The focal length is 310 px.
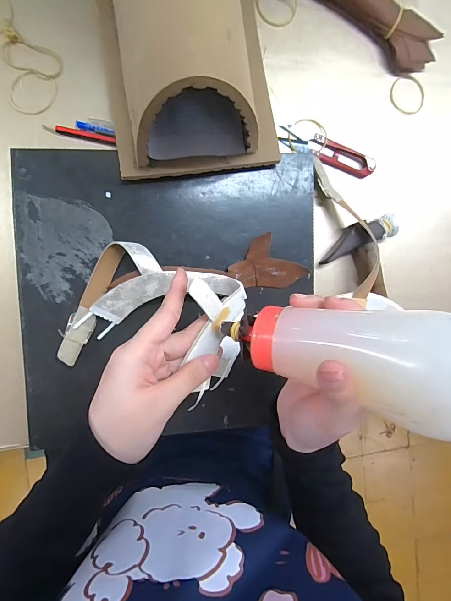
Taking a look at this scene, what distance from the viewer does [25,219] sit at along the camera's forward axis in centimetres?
30.2

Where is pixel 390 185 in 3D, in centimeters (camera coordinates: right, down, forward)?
(20.2, -14.0, 38.2)

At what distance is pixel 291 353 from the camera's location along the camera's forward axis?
195 mm

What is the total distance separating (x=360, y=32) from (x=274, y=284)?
31.6 centimetres

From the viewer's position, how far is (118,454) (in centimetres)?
19.2

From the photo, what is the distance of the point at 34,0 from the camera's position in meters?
0.31

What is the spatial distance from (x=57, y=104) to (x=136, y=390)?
308 mm

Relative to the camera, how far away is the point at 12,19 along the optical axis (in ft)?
1.01

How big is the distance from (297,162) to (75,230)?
241mm

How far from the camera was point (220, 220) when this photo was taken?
331 mm

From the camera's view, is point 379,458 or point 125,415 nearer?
point 125,415

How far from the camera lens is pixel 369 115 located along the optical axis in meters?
0.37

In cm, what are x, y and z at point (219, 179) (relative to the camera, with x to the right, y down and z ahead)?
(-0.6, -12.6, 32.5)

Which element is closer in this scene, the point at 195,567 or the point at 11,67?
the point at 195,567

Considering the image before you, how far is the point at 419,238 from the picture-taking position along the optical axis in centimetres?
39.1

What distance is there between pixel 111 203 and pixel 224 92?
0.504 ft

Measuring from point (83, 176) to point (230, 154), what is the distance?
148 mm

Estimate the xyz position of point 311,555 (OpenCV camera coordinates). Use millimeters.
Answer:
(67, 200, 244)

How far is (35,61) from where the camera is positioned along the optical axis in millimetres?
314

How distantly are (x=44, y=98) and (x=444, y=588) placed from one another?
6.384 ft

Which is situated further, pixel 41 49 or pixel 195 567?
pixel 41 49

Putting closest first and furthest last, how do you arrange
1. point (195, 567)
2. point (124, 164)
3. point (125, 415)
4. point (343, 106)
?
point (125, 415) < point (195, 567) < point (124, 164) < point (343, 106)

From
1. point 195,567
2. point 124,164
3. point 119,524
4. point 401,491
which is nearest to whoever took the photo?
point 195,567
